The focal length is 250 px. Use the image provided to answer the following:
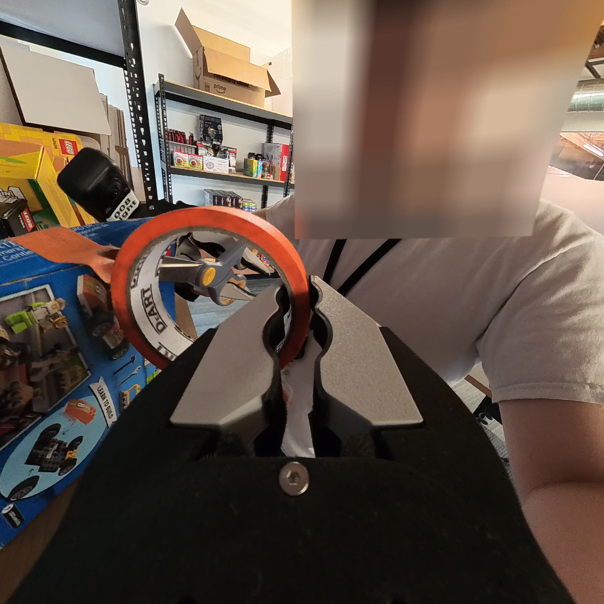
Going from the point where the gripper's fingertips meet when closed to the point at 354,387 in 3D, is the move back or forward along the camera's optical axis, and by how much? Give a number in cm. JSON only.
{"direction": "back", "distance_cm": 8.0}

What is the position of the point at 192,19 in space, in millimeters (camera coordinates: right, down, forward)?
(-1001, -2580, 2313)

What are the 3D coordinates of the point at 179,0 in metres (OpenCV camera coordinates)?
(-1.066, -2.626, 2.209)

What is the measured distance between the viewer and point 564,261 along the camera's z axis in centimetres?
24.4

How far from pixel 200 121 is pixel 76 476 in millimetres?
3328

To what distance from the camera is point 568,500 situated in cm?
17.3

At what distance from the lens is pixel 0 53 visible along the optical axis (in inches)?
12.89

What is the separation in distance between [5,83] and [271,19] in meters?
3.41

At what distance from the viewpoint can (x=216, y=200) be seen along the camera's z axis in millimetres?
2633

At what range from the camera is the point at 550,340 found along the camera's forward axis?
228 millimetres

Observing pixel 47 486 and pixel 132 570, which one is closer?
pixel 132 570

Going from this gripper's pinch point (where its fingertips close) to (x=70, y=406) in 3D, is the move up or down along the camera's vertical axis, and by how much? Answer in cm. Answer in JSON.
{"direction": "down", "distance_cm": 8.1}

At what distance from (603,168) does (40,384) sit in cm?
570.5

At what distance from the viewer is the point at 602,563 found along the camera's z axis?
13.7 cm

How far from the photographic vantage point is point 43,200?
0.27 m

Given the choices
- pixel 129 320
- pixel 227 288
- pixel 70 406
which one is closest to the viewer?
pixel 129 320

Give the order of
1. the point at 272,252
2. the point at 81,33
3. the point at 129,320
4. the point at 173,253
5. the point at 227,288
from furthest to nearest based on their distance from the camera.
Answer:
1. the point at 81,33
2. the point at 227,288
3. the point at 173,253
4. the point at 129,320
5. the point at 272,252

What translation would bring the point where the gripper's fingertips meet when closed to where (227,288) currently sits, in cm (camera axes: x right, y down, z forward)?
(-7.6, 0.0, 10.9)

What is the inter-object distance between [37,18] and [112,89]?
140.6cm

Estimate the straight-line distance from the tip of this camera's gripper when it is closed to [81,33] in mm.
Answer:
1922

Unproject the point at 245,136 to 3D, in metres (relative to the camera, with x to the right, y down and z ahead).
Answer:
(-0.656, -1.929, 2.945)

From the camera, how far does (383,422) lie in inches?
2.52

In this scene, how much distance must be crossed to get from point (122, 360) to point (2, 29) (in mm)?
2277

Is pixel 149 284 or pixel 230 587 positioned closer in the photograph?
pixel 230 587

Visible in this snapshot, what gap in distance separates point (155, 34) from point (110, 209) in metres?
3.21

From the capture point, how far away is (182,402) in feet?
0.23
